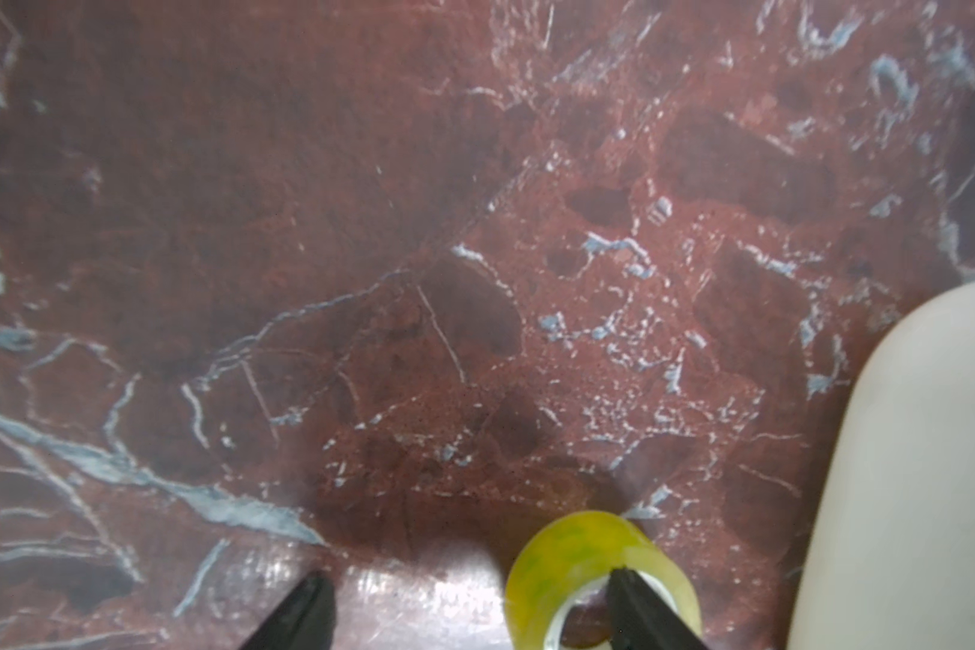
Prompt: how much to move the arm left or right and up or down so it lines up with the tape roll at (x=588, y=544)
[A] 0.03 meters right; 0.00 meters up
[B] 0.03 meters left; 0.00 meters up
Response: A

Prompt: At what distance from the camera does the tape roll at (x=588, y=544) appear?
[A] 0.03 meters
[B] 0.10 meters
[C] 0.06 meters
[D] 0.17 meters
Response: B

